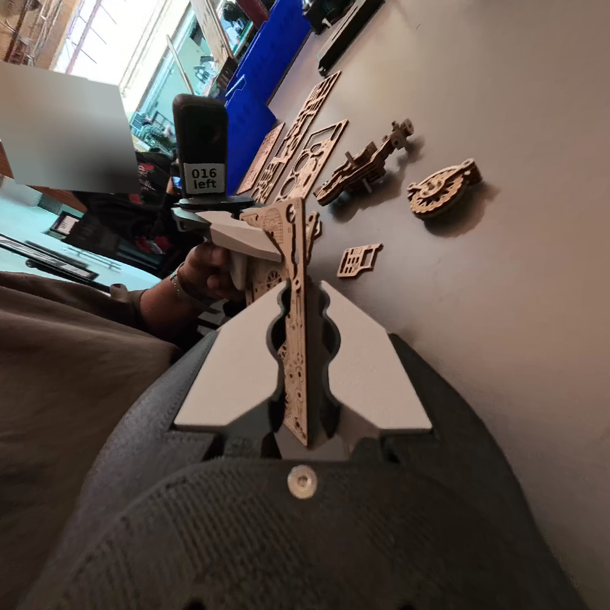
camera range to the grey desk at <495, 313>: 131 mm
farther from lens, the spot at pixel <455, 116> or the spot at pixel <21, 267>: The spot at pixel <21, 267>
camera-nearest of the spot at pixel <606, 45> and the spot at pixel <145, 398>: The spot at pixel <145, 398>
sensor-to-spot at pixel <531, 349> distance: 115 mm
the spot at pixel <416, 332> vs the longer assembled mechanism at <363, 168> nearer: The spot at pixel <416, 332>
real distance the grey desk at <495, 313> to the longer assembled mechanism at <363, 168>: 160 mm
